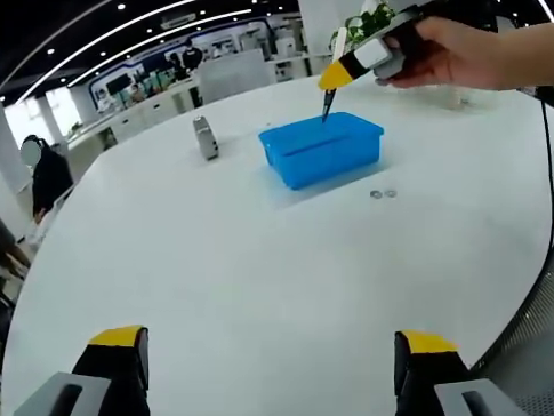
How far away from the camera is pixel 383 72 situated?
0.630 feet

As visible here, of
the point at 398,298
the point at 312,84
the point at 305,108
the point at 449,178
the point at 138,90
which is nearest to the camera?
the point at 398,298

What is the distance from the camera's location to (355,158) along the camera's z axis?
33.8cm

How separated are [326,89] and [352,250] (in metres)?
0.178

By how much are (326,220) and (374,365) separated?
0.171m

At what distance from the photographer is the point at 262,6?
3993 millimetres

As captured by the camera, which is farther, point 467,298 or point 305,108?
point 305,108

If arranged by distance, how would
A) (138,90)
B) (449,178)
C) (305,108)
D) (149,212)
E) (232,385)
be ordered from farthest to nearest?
1. (138,90)
2. (305,108)
3. (149,212)
4. (449,178)
5. (232,385)

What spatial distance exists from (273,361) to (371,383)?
0.080m

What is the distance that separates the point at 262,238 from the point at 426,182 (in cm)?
24.0

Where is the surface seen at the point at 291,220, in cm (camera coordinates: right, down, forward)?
(1.8, 1.5, 29.1)

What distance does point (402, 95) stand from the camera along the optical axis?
2.069ft

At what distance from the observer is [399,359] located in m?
0.077

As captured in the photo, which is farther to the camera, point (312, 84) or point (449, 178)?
point (312, 84)

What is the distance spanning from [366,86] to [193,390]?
94.1 cm

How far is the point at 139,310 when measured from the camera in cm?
22.3

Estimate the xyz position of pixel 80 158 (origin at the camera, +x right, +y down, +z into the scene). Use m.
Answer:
(-2.470, -0.645, 2.251)

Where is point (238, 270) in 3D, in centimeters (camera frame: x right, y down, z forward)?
(-4.1, 6.6, 24.6)

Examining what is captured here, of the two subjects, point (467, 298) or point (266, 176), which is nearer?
point (467, 298)

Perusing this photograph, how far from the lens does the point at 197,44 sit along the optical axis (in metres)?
4.142

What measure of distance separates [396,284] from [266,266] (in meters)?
0.130

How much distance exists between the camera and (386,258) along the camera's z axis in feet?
0.716

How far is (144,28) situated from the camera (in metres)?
3.382
